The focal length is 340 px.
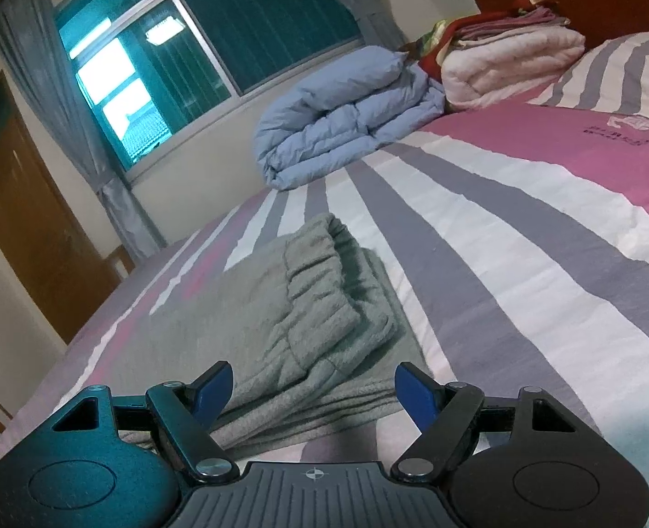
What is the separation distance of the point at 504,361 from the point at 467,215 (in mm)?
202

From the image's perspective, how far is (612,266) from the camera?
18.1cm

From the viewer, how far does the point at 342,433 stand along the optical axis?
0.618 ft

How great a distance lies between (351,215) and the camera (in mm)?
506

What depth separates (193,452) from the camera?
5.8 cm

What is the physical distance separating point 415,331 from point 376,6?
5.950ft

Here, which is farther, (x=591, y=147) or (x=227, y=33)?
(x=227, y=33)

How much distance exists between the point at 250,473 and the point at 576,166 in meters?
0.43

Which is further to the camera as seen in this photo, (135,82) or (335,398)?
(135,82)

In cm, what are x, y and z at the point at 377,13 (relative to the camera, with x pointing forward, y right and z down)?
(141.4, 27.6, -129.3)

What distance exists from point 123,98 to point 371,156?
166.3cm

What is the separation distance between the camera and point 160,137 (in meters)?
1.71

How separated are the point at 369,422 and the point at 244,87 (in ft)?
6.13

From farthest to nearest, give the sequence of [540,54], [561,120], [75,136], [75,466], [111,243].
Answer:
[111,243] > [75,136] > [540,54] > [561,120] > [75,466]

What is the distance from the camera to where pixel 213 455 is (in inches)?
2.28

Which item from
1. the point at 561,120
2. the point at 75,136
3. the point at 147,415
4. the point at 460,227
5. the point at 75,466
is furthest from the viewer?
the point at 75,136

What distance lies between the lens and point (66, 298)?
183.9 centimetres

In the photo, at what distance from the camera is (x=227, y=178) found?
5.835ft

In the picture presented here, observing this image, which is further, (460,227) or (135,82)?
(135,82)

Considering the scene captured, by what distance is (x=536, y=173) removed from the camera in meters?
0.34

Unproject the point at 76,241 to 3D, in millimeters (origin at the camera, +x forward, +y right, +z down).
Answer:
(1731, -1532, -167)

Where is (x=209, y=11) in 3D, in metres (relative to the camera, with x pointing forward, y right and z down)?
(1.466, -0.623, -1.429)

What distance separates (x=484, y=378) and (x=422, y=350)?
0.05 metres
